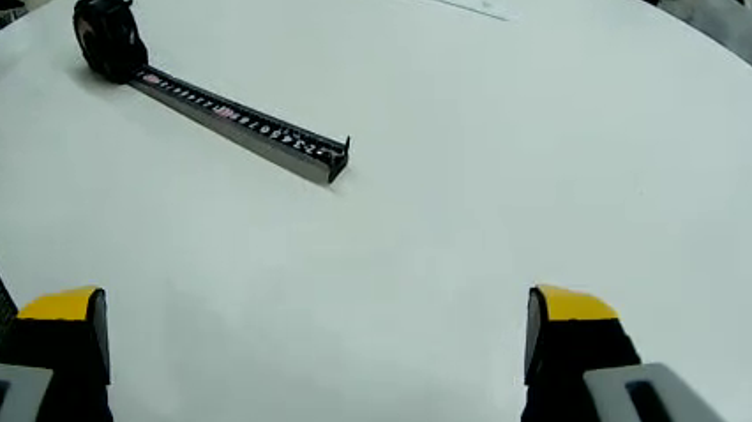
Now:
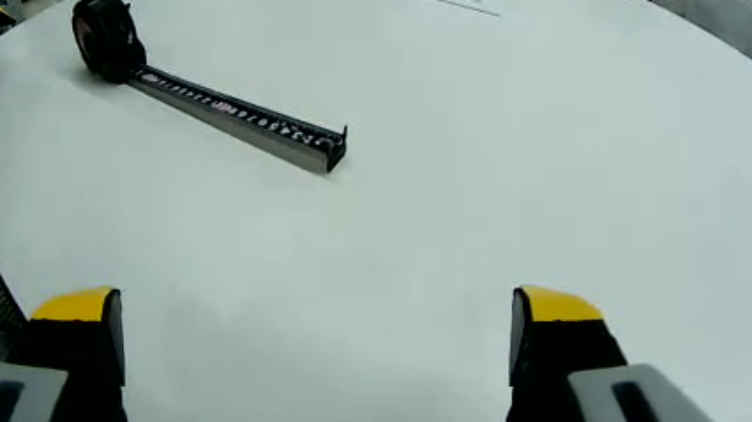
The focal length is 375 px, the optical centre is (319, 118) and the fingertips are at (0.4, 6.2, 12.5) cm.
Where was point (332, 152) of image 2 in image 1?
[334, 162]
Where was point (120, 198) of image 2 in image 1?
[120, 204]
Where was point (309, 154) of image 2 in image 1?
[311, 164]
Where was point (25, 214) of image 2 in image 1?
[23, 212]
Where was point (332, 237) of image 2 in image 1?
[333, 249]
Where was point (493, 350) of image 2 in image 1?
[501, 350]
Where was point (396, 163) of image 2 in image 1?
[399, 173]
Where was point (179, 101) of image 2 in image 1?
[180, 104]
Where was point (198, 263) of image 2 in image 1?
[197, 273]
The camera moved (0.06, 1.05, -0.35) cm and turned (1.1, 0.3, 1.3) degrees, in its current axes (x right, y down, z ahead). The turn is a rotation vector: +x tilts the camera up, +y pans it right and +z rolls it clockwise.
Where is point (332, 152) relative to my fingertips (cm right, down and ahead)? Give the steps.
In image 1: (334, 162)
Lens distortion: small
Without the rotation = (334, 162) rotated by (-1.1, -0.3, -1.3) degrees = (333, 169)
Parallax in y = 169 - 152 = 17 px
Pixels from centre = 169 - 118 = 51 px
Depth = (focal length * move down - pixels from centre * move ahead) / parallax = (375 * 1.05 - 51 * (-0.35)) / 17 = (393.75 - (-17.85)) / 17 = 411.6 / 17 = 24.2 cm
Right of the camera = (x - centre x) * depth / focal length = (332 - 319) * 24.2 / 375 = 0.8 cm
Down from the camera = (y - centre y) * depth / focal length = (152 - 118) * 24.2 / 375 = 2.2 cm
Offset = (right, down, depth) - fingertips = (0.8, 2.2, 24.2) - (0.4, 6.2, 12.5) = (0.4, -4.0, 11.7) cm
Between the fingers? no
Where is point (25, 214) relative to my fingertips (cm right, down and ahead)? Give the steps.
In image 1: (23, 212)
Lens distortion: too large to triangulate
Depth by eye ~ 20.5 cm
Right of the camera ~ -21.4 cm
Down from the camera ~ 7.0 cm
Offset = (right, down, depth) - fingertips = (-21.4, 7.0, 20.5) - (0.4, 6.2, 12.5) = (-21.8, 0.8, 8.0) cm
Between the fingers? no
